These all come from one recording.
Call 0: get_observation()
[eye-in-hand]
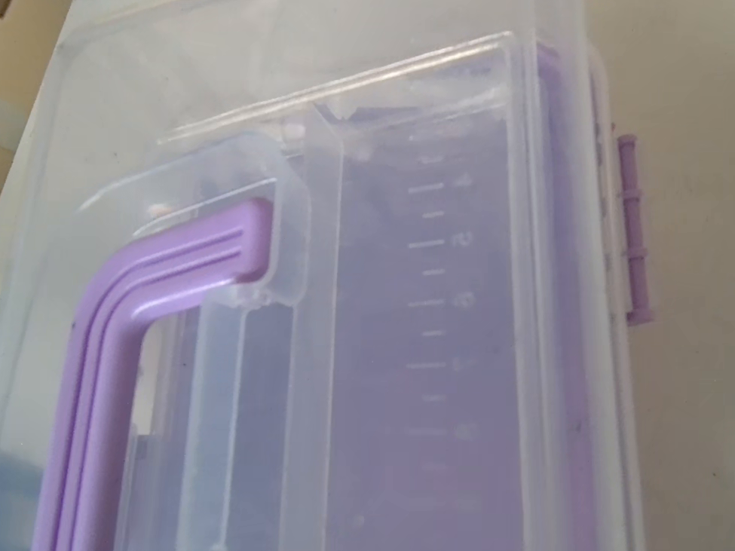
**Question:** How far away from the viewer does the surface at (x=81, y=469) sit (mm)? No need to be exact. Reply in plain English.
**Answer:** 115 mm or so.

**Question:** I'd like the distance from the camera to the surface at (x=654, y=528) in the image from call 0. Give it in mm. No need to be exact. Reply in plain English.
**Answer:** About 161 mm from the camera.

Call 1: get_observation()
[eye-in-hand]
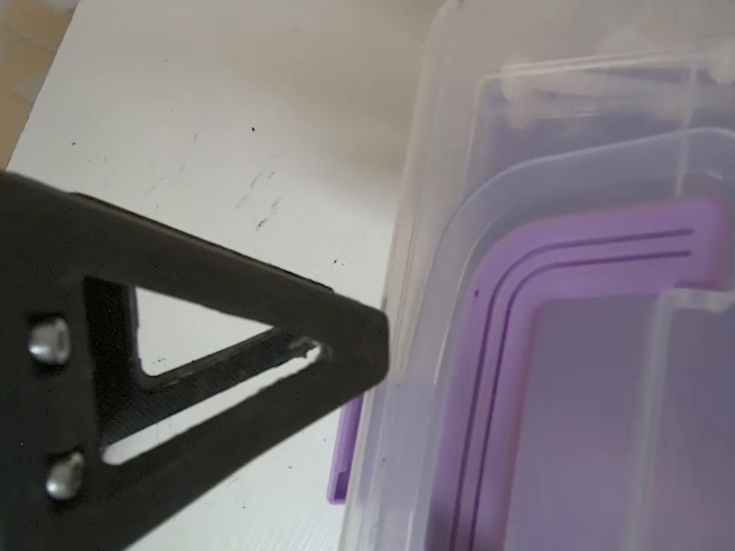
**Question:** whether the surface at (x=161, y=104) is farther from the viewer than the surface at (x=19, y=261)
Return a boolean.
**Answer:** True

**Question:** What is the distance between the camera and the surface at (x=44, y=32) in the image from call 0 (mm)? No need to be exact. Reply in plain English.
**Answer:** 648 mm or so.

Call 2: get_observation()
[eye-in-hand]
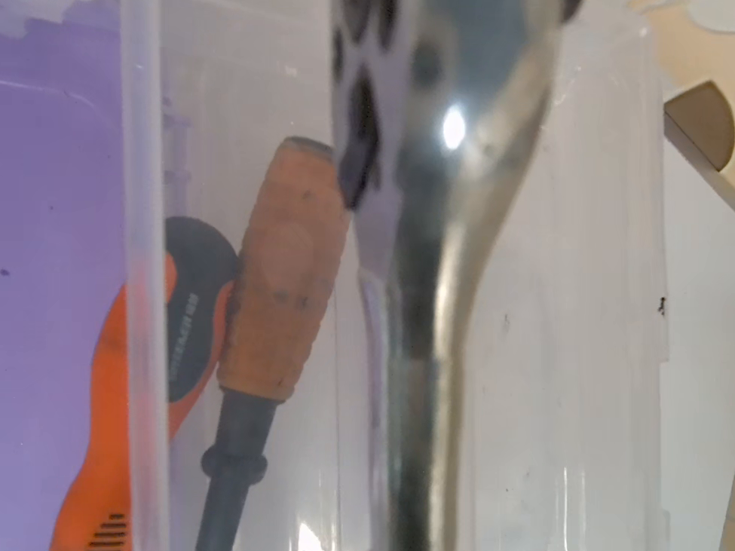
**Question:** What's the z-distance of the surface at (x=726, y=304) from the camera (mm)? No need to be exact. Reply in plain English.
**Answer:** Estimated at 416 mm.

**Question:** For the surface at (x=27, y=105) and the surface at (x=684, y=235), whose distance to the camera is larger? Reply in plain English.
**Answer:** The surface at (x=684, y=235) is further away.

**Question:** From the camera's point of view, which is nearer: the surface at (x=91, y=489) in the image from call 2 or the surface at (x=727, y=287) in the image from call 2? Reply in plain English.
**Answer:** Should be the surface at (x=91, y=489) in the image from call 2.

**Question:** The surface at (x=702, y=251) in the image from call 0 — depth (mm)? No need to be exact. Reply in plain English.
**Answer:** I'd say 178 mm.

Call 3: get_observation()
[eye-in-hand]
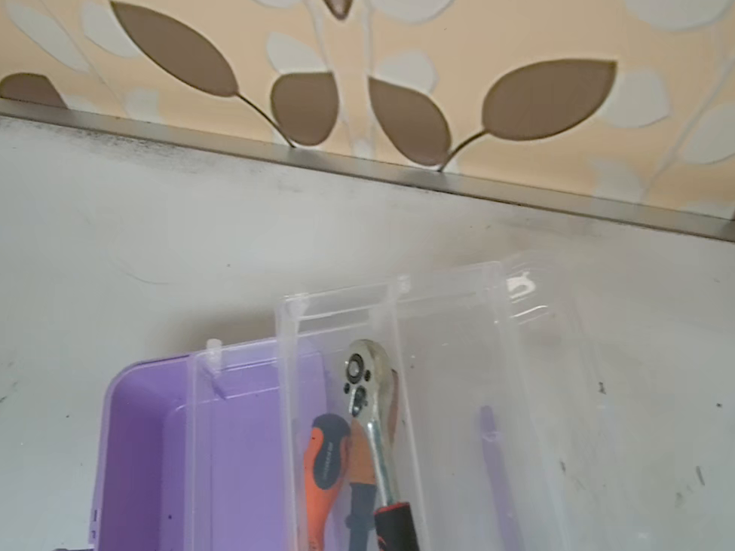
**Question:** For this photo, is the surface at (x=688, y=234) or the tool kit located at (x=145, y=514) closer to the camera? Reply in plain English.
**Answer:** The tool kit located at (x=145, y=514) is in front.

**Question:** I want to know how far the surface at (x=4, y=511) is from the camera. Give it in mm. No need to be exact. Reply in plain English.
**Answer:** 401 mm from the camera.

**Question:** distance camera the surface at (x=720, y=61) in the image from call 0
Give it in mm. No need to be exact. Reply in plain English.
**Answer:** 195 mm or so.

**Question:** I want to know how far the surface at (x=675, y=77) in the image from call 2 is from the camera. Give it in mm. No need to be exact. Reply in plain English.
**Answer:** About 386 mm.

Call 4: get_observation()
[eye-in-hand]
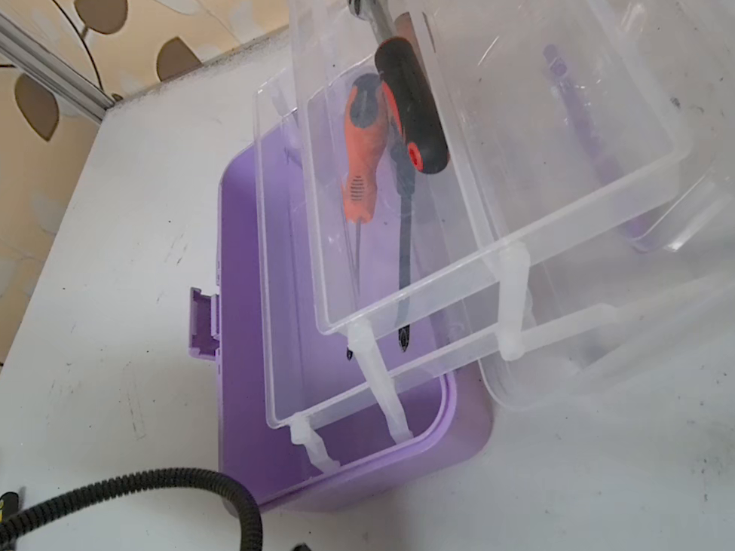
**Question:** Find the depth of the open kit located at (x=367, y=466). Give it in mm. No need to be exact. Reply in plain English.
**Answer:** Looks like 247 mm.

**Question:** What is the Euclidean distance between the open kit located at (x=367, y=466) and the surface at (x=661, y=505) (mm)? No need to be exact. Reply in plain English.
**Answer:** Estimated: 142 mm.

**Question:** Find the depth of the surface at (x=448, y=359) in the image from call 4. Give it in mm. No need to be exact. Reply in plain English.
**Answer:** 204 mm from the camera.

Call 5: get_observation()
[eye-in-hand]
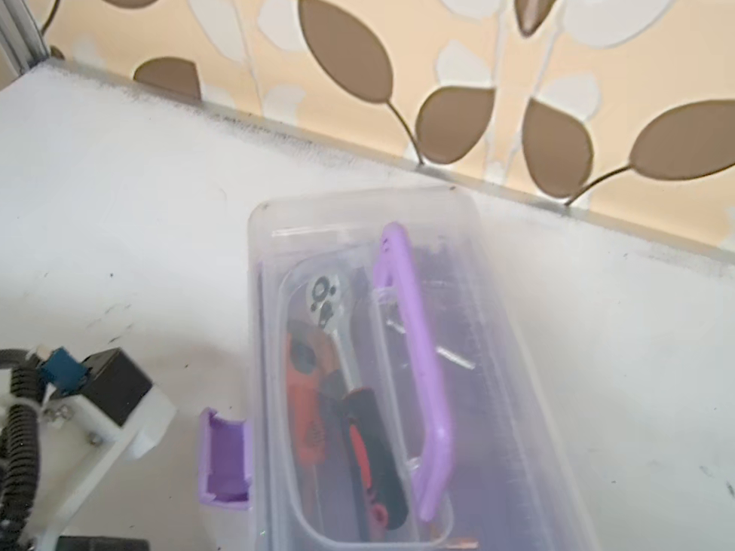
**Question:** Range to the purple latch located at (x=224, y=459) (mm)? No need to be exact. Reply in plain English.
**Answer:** The camera is 278 mm from the purple latch located at (x=224, y=459).

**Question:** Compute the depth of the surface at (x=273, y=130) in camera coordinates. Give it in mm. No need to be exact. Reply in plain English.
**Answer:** I'd estimate 596 mm.

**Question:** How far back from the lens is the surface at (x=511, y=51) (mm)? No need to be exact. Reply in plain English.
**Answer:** 455 mm, roughly.

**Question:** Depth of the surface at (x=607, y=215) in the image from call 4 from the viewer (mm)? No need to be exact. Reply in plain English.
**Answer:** I'd say 147 mm.

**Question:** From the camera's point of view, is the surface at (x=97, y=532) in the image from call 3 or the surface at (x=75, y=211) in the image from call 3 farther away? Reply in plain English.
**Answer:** Farther: the surface at (x=75, y=211) in the image from call 3

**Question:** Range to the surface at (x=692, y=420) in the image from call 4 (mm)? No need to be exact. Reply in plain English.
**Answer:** Maybe 231 mm.

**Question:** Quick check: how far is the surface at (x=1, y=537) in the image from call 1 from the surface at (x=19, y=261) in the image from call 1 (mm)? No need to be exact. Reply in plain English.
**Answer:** About 38 mm apart.

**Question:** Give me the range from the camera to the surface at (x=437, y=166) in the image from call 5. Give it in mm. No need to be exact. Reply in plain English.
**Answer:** 561 mm.

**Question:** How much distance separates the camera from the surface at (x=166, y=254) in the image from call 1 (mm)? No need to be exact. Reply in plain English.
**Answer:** 92 mm or so.

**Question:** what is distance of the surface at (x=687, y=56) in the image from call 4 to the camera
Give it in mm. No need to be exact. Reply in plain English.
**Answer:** Roughly 316 mm.

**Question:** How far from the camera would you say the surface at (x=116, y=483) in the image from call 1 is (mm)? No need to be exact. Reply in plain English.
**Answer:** That's 89 mm.

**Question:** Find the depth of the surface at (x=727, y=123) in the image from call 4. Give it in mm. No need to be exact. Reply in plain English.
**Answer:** The surface at (x=727, y=123) in the image from call 4 sits about 284 mm away.

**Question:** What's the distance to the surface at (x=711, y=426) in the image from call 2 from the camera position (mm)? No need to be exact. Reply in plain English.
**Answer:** 398 mm from the camera.

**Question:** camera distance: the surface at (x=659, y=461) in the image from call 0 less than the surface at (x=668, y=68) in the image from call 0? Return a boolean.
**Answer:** True

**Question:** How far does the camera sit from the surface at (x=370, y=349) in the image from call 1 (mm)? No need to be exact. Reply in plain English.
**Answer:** That's 117 mm.

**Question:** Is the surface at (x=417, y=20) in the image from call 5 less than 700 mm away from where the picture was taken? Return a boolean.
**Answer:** True

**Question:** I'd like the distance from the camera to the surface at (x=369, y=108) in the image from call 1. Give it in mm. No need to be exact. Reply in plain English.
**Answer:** Somewhere near 313 mm.

